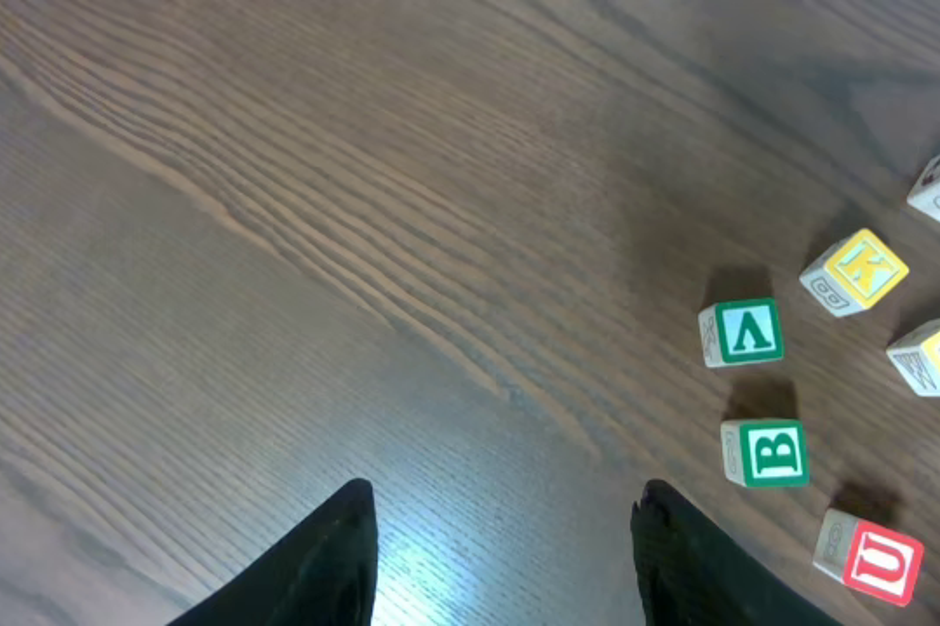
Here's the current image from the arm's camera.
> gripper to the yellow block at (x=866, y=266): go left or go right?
right
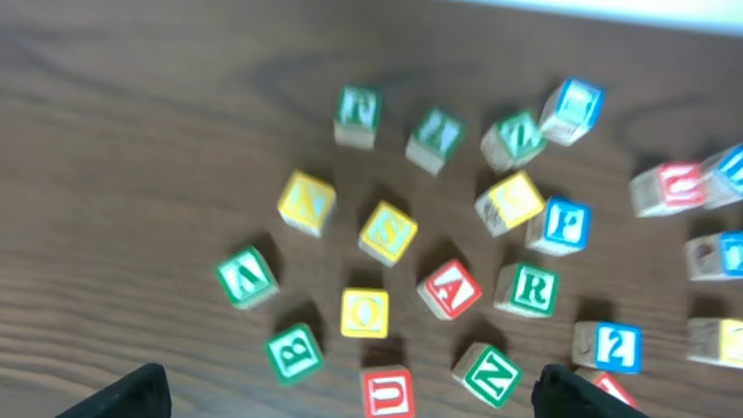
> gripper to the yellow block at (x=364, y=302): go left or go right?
right
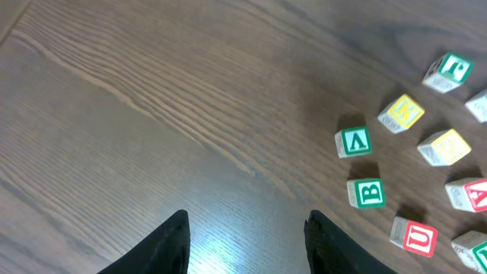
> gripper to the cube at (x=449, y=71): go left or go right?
right
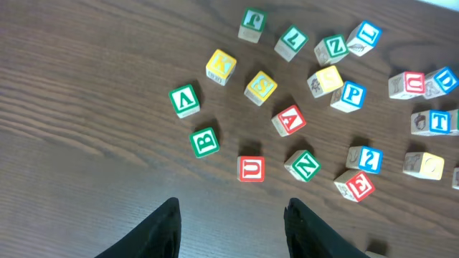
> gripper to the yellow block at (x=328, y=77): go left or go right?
right
